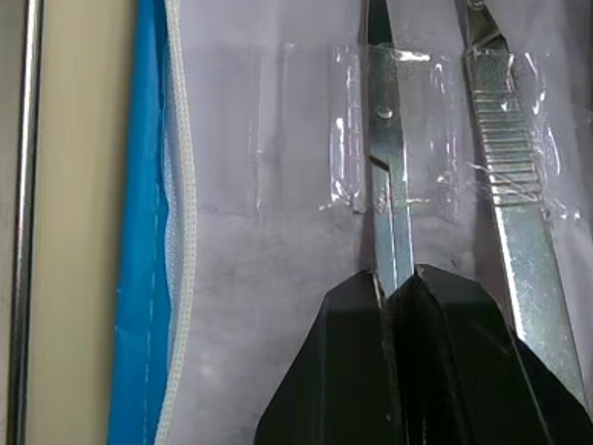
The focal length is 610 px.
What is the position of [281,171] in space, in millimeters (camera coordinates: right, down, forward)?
(-3, -10, 118)

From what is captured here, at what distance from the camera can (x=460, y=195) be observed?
114 mm

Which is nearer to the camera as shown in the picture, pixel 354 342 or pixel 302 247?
pixel 354 342

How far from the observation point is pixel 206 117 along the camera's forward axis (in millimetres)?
121

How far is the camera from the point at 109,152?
12.9cm

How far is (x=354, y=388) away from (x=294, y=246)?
54 mm

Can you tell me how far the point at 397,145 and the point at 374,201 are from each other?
1.2 cm

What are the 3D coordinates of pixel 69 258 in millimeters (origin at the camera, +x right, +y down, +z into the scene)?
(-48, 8, 131)

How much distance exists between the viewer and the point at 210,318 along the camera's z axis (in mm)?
118

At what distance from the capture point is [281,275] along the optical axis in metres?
0.117

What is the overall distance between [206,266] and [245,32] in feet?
0.154

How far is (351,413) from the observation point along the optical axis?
0.204 ft

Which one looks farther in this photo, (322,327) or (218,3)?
(218,3)

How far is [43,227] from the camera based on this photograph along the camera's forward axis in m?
0.133

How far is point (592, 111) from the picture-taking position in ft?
0.380

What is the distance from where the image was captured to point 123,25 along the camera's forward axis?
0.432 ft

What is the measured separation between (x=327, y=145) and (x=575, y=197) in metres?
0.050

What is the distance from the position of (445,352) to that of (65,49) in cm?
10.9

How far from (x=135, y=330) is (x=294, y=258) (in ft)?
0.109

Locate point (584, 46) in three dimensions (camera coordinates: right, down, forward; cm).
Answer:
(5.8, -3.6, 11.8)
